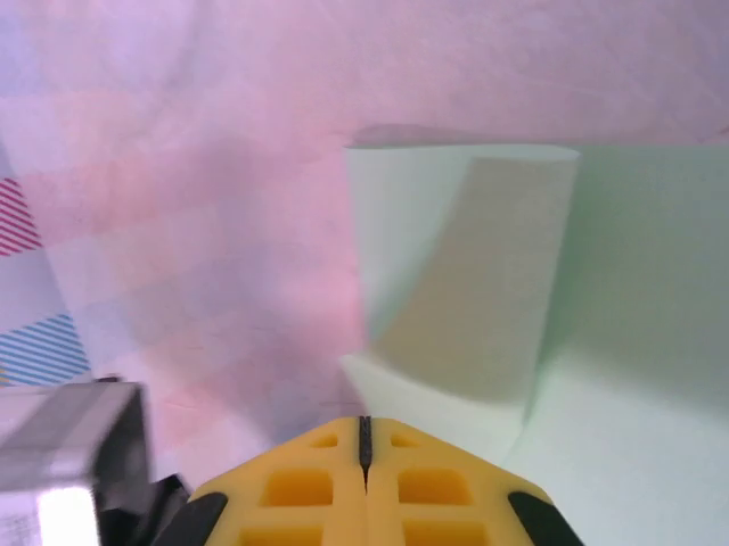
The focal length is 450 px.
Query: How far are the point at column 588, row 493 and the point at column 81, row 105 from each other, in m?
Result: 0.306 m
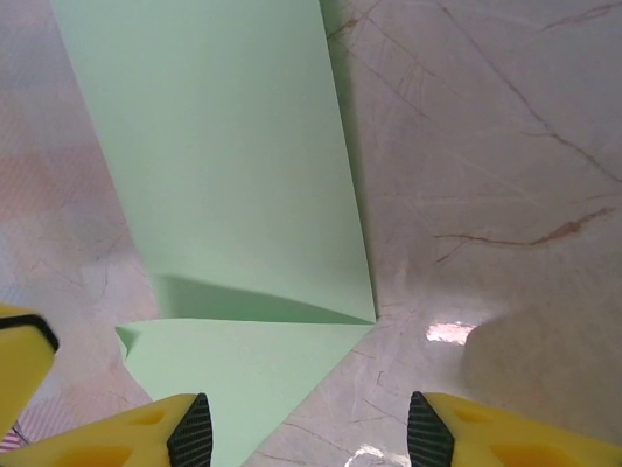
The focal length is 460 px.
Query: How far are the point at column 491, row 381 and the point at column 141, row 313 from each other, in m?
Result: 0.154 m
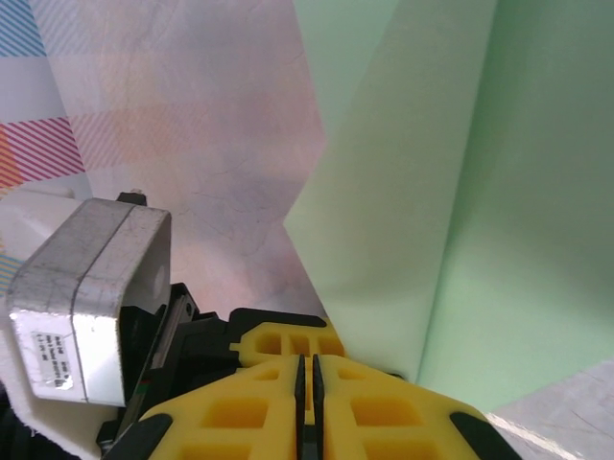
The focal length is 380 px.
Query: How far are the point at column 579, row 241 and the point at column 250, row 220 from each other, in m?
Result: 0.154 m
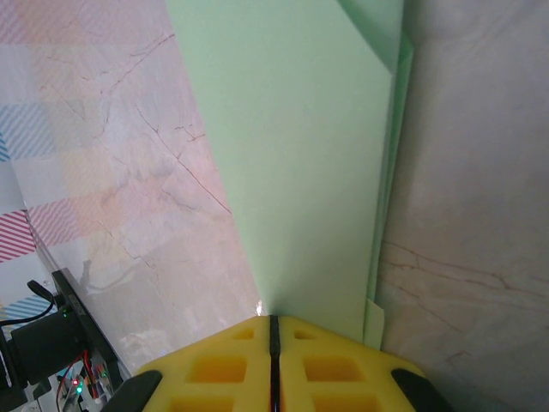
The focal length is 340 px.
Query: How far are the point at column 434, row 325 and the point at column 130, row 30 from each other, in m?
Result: 0.121 m
